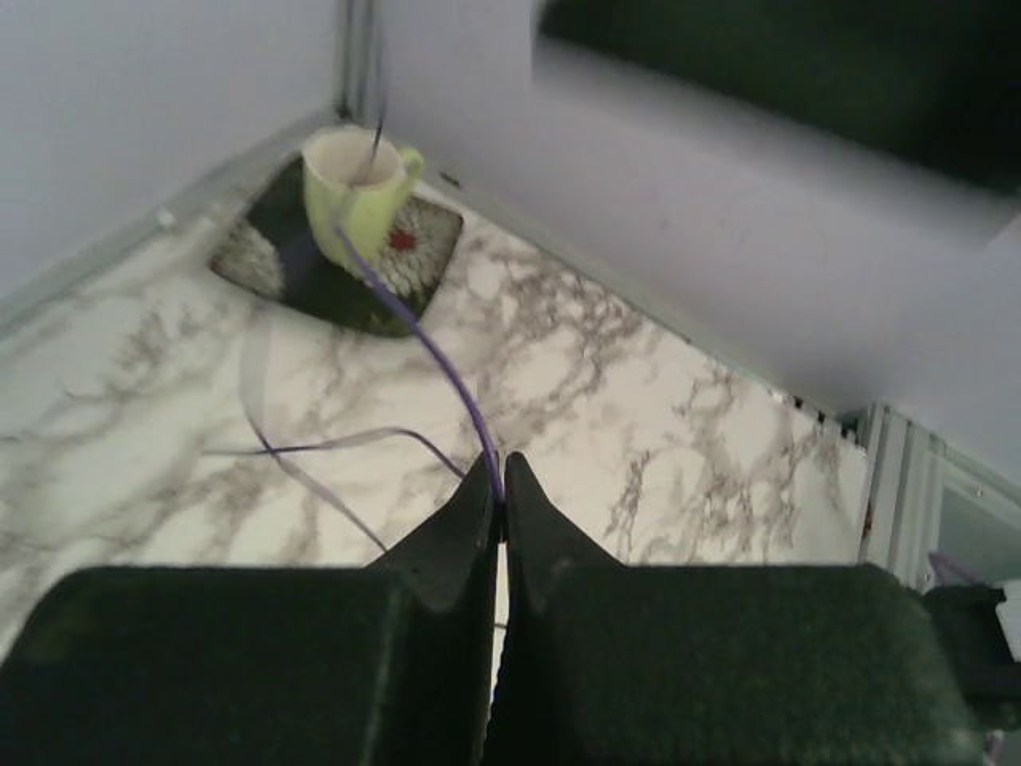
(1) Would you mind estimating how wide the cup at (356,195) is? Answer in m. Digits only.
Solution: 0.084
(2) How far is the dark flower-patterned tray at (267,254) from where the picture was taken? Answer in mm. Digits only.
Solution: 586
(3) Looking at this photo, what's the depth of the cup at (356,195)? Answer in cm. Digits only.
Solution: 51.8
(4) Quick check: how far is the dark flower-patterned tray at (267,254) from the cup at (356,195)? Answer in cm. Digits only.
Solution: 12.7
